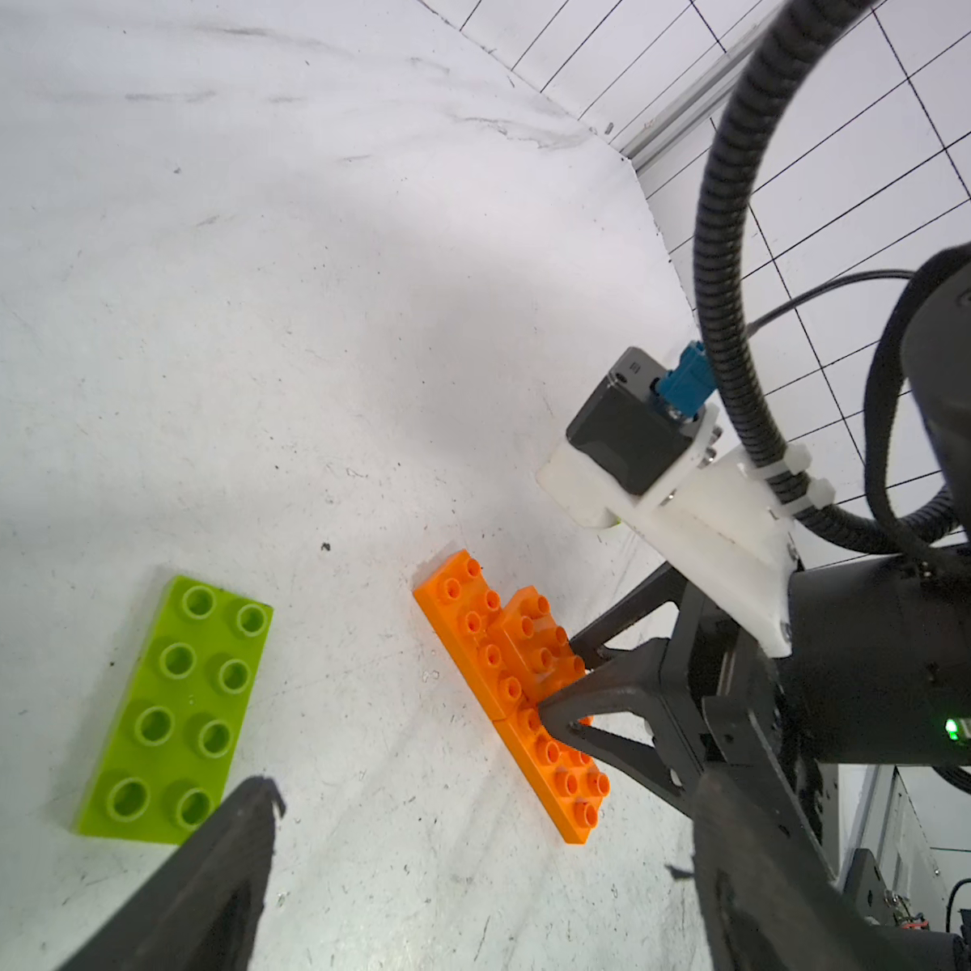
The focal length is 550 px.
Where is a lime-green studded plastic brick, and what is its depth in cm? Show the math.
Pixel: (158, 786)
Endpoints: (125, 700), (235, 742)
Size in pixels = √((235 − 125)² + (742 − 700)²) = 118 px
Real size ≈ 3.0 cm
Distance = focal length × real size / size in pixels = 550 × 3.0 / 118 = 14.0 cm
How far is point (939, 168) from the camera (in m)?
0.54
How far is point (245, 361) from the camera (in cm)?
21.2
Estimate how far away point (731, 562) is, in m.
0.16
